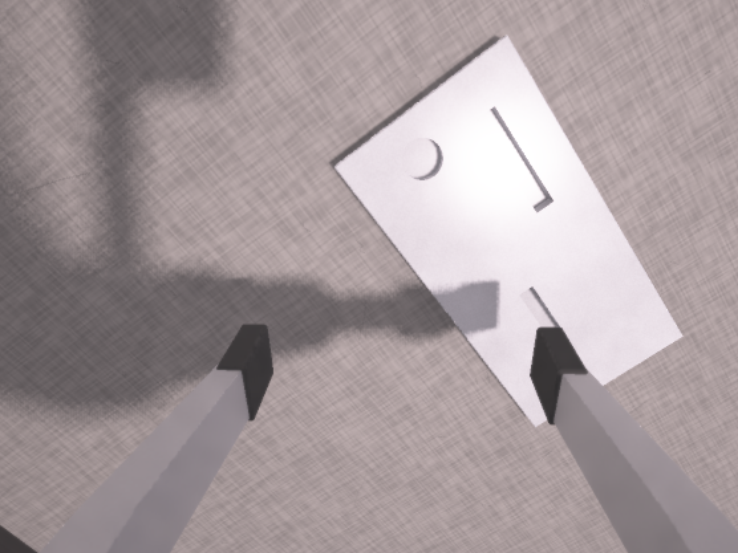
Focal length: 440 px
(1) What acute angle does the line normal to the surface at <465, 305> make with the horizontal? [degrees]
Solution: 90°
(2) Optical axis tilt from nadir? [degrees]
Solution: 21°
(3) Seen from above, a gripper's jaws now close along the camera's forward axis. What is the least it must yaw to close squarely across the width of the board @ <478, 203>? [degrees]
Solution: 53°
